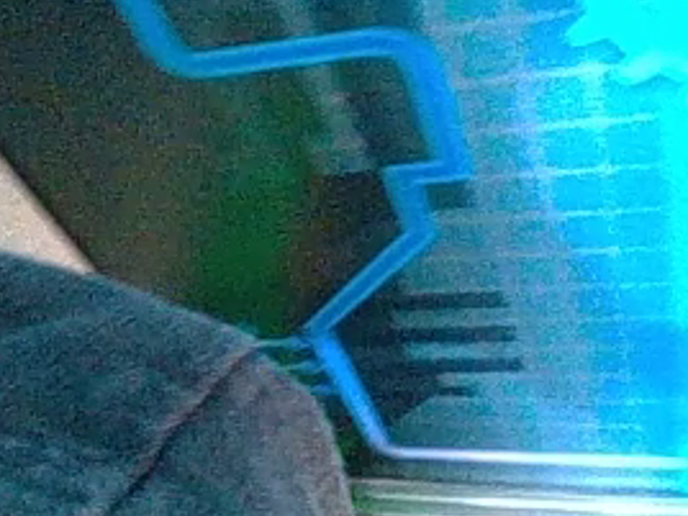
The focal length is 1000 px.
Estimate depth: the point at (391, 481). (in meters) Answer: 0.957 m.
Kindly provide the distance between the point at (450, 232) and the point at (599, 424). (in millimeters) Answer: 261 mm.
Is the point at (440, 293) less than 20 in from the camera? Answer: Nope.
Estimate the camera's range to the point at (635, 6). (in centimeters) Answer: 48.3 cm.
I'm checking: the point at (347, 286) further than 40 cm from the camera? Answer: Yep.
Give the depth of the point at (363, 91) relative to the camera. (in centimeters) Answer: 55.3 cm.
